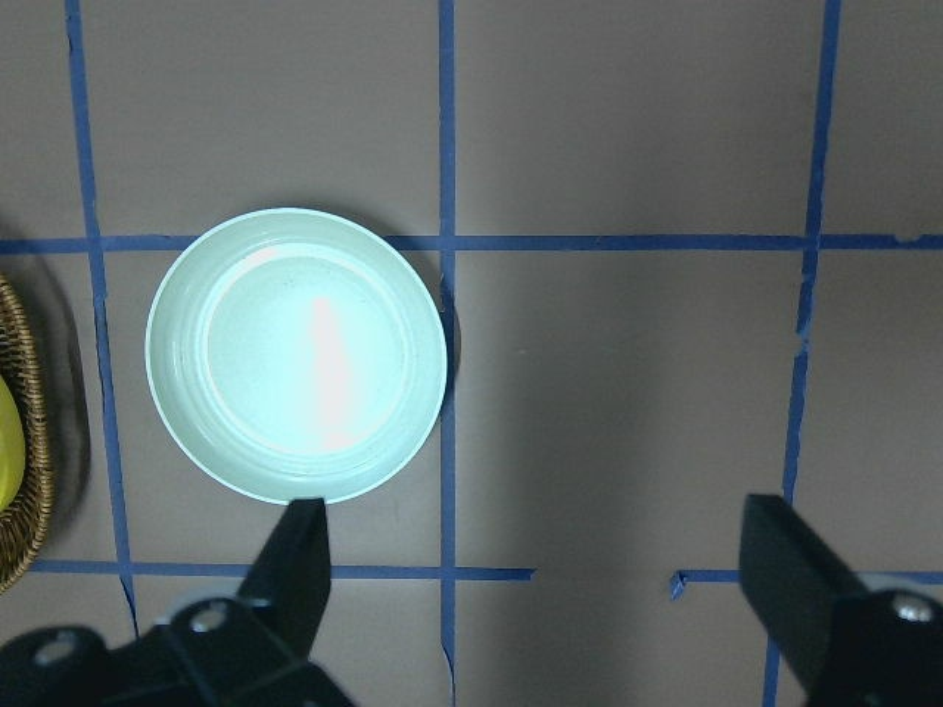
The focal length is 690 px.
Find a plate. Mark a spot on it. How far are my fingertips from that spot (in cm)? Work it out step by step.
Where the fingertips would meet: at (532, 518), depth ≈ 15.9 cm
Plate: at (296, 342), depth ≈ 46.7 cm
Ahead = object depth - fingertip depth = 46.7 - 15.9 = 30.8 cm
Right of the fingertips ≈ -13.8 cm
Down from the fingertips ≈ -4.4 cm
Distance = √(ahead² + right² + down²) = √(30.8² + (-13.8)² + (-4.4)²) = 34.0 cm
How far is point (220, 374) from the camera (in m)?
0.471
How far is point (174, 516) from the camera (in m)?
0.499
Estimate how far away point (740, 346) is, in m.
0.465
